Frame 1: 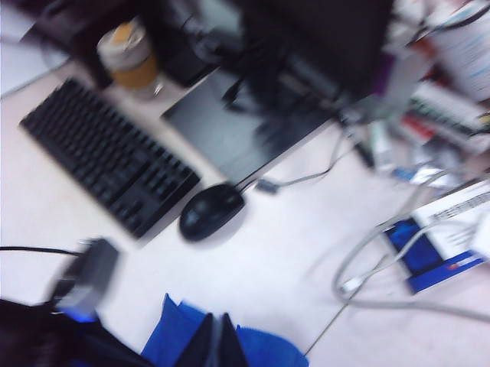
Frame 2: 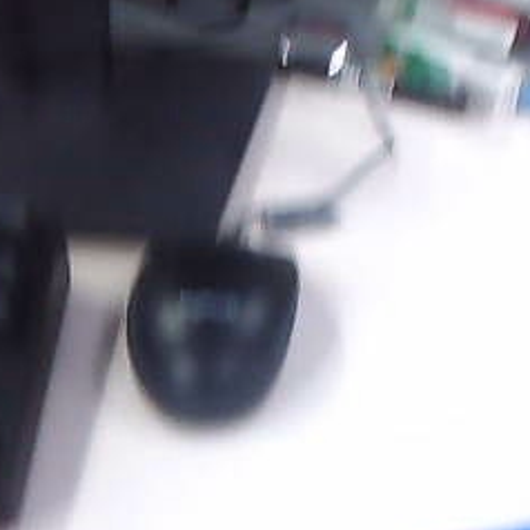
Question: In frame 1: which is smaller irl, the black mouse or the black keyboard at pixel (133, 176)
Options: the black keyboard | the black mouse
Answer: the black mouse

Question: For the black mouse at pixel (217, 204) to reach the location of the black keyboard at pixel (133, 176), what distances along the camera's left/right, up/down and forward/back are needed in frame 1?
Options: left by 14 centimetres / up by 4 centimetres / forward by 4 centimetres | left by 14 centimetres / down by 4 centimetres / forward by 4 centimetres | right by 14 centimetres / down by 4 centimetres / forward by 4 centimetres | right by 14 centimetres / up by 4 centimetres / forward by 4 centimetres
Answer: left by 14 centimetres / up by 4 centimetres / forward by 4 centimetres

